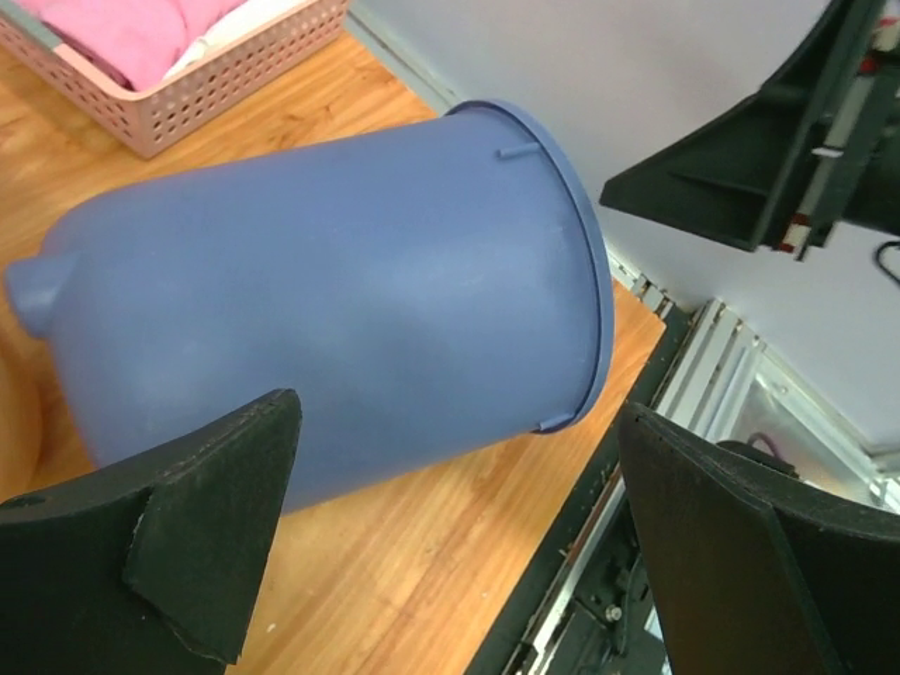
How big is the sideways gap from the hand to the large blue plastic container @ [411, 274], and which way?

2.5 centimeters to the left

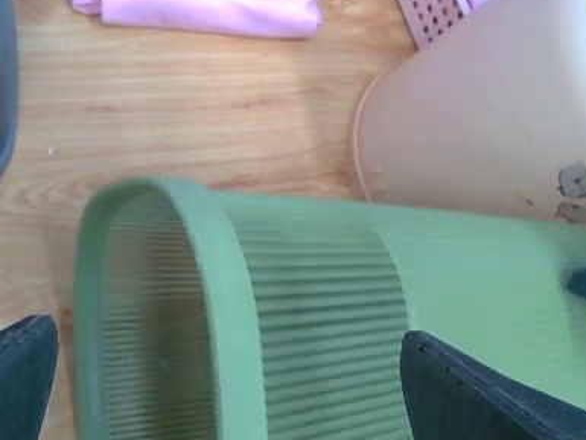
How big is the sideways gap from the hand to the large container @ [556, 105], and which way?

21.3 centimeters to the right

